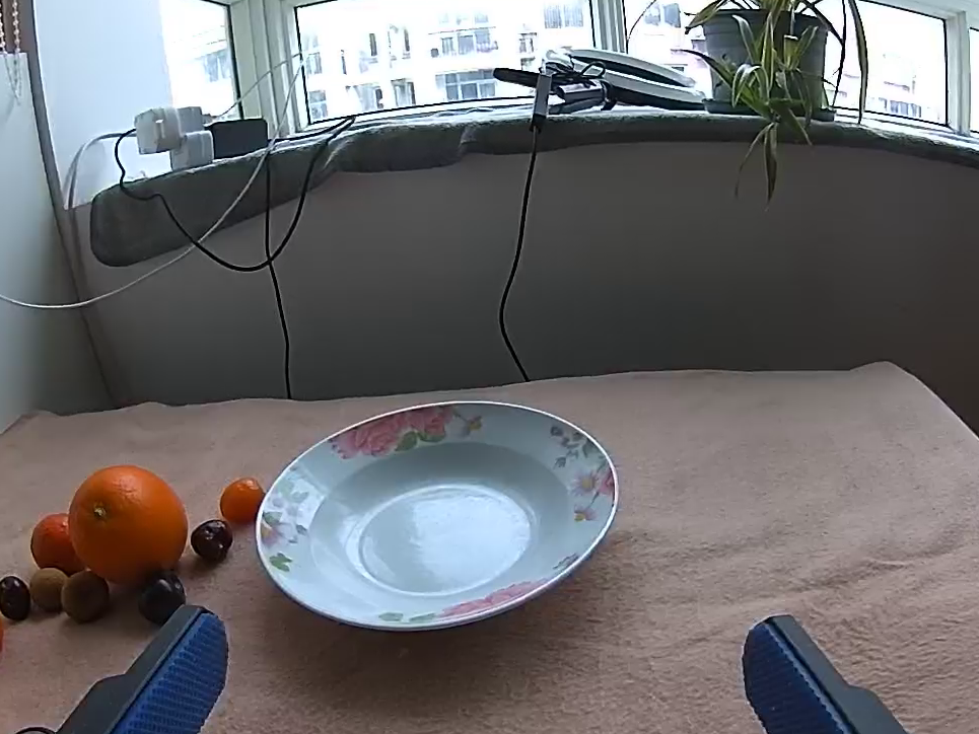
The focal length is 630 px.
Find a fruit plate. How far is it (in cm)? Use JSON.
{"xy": [423, 518], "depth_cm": 32.6}
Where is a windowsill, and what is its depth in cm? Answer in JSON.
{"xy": [130, 230], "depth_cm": 55.4}
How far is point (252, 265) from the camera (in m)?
0.56
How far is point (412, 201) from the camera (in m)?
0.53
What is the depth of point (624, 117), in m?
0.49
